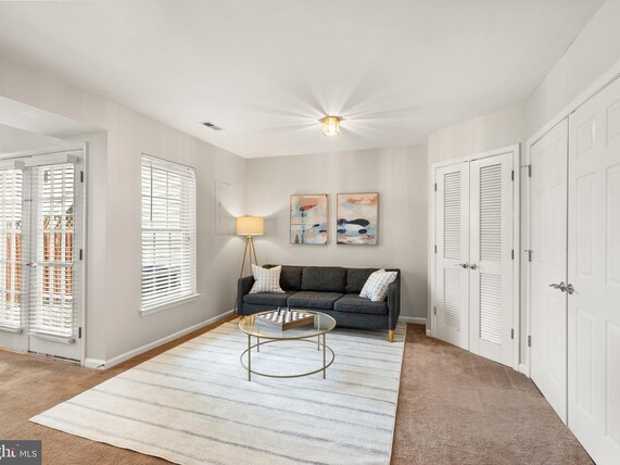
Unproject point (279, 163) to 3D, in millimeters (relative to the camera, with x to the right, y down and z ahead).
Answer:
(-512, -1172, 5651)

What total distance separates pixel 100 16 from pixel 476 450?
346 cm

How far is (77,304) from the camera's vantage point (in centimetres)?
338

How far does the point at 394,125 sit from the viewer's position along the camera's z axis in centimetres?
397

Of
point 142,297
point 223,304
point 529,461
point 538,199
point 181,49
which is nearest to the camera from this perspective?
point 529,461

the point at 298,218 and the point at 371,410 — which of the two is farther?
the point at 298,218

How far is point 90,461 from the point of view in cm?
194

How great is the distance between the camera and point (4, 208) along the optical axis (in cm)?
382

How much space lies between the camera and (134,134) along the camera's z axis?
359 cm

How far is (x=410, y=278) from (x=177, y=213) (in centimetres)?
340

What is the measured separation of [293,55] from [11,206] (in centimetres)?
365

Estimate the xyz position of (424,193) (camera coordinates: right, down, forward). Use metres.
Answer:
(1.68, -0.57, 4.87)

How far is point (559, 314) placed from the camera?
2.38 m

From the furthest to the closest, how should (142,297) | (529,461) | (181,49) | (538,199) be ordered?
(142,297), (538,199), (181,49), (529,461)

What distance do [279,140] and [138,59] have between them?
2.33 metres

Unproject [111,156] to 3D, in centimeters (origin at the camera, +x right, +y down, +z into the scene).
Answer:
(-198, -75, 334)

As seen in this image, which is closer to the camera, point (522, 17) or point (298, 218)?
point (522, 17)

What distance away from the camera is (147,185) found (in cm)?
384

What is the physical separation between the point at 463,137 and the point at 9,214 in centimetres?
526

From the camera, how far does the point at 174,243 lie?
167 inches

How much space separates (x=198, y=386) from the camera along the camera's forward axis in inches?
112

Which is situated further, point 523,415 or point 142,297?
point 142,297

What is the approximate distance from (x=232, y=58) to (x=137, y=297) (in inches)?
105
